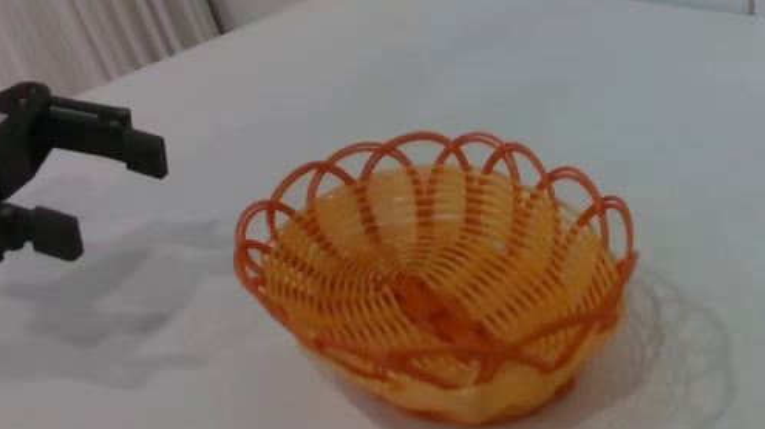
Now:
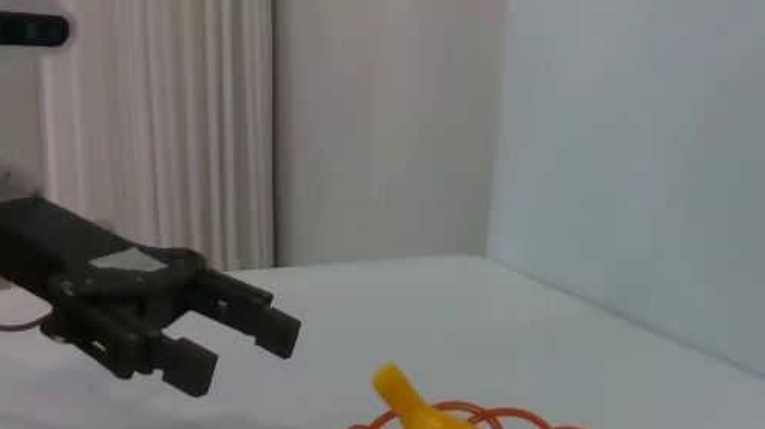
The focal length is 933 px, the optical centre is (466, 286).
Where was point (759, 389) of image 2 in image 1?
[691, 21]
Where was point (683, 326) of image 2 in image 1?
out of view
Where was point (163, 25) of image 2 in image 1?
out of view
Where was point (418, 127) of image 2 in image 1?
out of view
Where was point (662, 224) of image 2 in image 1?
out of view
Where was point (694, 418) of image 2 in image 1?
[621, 77]
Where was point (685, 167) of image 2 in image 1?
out of view
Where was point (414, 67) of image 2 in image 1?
out of view
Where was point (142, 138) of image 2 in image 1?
out of view
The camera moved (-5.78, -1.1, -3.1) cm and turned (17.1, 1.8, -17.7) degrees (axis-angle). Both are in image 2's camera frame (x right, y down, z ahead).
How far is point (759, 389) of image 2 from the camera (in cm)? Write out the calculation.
Same point in image 1: (691, 21)
Lens distortion: small
Without the rotation = (691, 21) rotated by (-17.1, -1.8, 17.7) degrees = (680, 376)
Parallax in x = 680 - 759 = -79 px
Pixels from centre = 680 - 466 = 214 px
Depth = (focal length × move right - pixels from centre × move ahead) / parallax = (933 × (-5.78) - 214 × (-3.1)) / (-79) = (-5392.74 - (-663.4)) / (-79) = -4729.34 / (-79) = 59.9 cm
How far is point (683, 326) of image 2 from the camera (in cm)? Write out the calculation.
Same point in image 1: out of view, so can't triangulate
Estimated depth ≈ 69.0 cm
